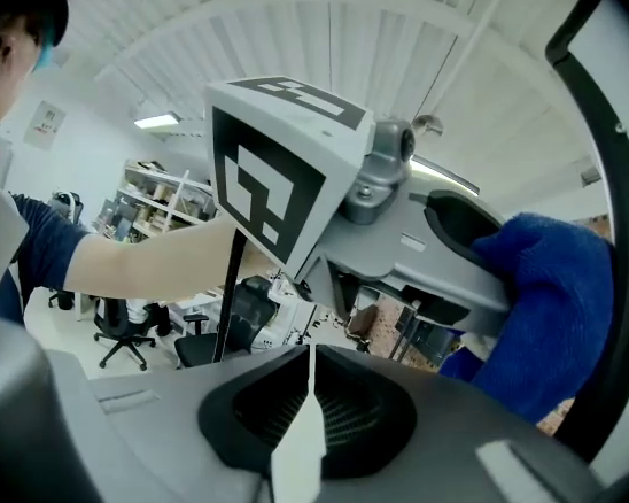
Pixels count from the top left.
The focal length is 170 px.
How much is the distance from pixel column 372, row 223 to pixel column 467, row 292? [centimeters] 5.5 centimeters
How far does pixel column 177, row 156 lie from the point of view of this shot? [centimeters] 274.1 centimeters
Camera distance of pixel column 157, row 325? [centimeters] 145.9 centimeters
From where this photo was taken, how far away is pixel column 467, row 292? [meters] 0.063 meters
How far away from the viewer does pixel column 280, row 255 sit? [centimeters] 8.8 centimeters
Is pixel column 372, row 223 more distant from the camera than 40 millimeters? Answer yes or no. yes
